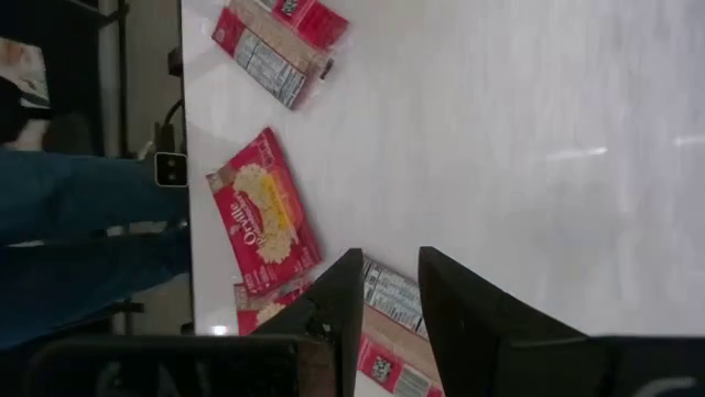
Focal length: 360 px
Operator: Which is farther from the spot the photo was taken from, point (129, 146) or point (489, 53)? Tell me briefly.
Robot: That's point (129, 146).
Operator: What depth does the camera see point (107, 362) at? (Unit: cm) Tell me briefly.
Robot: Somewhere near 3.5 cm.
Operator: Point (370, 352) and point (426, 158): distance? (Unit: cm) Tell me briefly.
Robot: Estimated: 18.5 cm.
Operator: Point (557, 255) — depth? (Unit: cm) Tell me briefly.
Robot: About 26.7 cm from the camera.
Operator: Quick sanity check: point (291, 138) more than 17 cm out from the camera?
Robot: Yes.
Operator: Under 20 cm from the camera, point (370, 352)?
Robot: No.
